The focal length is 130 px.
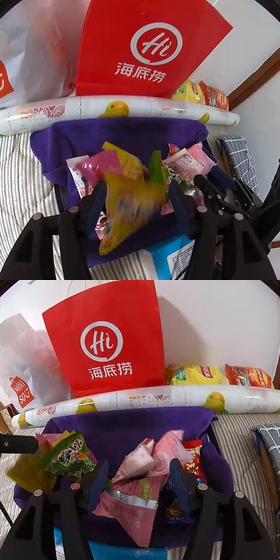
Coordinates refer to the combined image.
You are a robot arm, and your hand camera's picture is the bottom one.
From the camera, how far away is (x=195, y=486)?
0.241ft

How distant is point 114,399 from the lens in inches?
9.35

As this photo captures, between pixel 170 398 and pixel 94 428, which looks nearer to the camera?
pixel 170 398

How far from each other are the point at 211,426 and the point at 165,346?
0.247m

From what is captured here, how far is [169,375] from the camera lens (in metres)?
0.294

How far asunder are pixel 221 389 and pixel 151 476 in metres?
0.206

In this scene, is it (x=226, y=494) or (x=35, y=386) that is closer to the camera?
(x=226, y=494)

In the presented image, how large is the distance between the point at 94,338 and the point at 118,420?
0.545ft

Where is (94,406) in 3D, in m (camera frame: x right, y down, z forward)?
(-0.088, -0.027, 0.243)

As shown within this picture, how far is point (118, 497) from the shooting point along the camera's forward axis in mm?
108

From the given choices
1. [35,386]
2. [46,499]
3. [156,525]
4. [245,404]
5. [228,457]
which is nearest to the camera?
[46,499]

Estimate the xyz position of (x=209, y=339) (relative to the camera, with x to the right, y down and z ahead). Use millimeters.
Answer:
(189, -225, 279)

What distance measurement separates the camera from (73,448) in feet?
0.444

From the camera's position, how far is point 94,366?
249 mm

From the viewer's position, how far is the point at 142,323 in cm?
18.2

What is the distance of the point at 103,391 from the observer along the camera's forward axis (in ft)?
0.951

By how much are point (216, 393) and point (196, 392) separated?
4.1 centimetres
